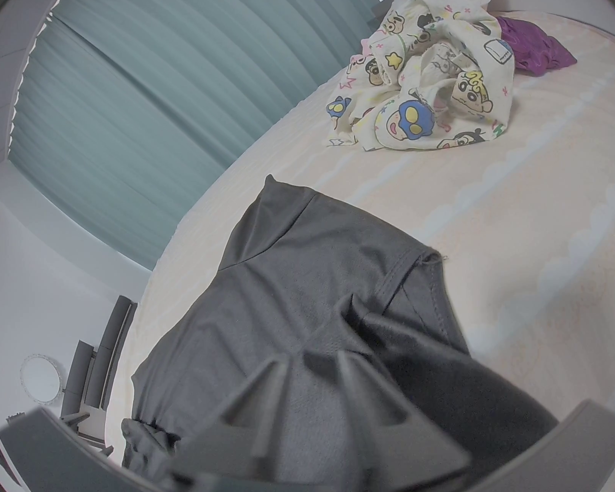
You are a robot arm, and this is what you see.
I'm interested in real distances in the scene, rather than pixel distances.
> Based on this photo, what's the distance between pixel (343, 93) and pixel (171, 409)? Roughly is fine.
47 centimeters
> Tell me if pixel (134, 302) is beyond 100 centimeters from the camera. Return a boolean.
True
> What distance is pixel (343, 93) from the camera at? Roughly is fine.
23 centimeters
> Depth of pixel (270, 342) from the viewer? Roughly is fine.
15 centimeters
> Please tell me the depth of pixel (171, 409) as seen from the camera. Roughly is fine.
17 centimeters
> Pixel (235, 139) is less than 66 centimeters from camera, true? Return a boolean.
False
